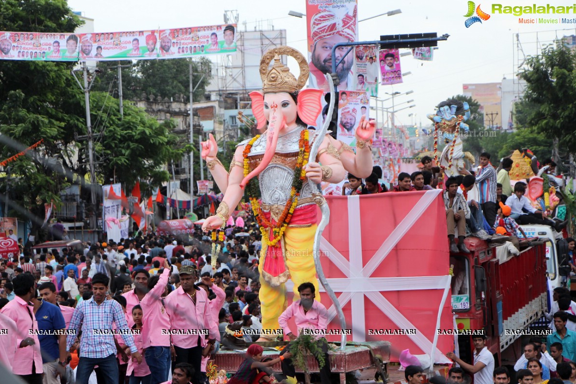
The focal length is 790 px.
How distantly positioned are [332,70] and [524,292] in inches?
247

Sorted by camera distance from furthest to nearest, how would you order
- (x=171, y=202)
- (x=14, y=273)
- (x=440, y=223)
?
(x=171, y=202)
(x=14, y=273)
(x=440, y=223)

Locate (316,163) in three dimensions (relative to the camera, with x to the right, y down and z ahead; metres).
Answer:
(0.24, -0.24, 6.72)

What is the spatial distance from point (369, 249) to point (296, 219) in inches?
29.9

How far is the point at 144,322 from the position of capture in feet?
22.6

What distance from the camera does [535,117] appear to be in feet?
68.7

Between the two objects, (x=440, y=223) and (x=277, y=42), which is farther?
(x=277, y=42)

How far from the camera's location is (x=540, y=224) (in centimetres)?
1271

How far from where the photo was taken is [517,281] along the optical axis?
10.1 metres

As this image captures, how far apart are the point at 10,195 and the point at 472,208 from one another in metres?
16.4

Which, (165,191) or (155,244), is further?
(165,191)

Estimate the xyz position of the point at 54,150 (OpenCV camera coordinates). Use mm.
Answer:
(-6920, -1229, 23430)

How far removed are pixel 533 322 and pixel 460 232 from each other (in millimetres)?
3918

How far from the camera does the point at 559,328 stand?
27.8 feet

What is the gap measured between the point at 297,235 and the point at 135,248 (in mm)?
8525

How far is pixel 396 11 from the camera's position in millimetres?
20947

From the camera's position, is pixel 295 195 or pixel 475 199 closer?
pixel 295 195

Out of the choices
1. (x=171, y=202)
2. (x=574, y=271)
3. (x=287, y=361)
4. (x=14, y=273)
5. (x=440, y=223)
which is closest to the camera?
(x=287, y=361)

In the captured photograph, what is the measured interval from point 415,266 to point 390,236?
349 millimetres

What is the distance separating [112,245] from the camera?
13.8 m

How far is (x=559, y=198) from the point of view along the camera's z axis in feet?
55.9

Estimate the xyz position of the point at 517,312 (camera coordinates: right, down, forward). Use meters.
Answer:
(2.91, 1.53, 10.00)

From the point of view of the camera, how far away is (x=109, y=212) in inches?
650
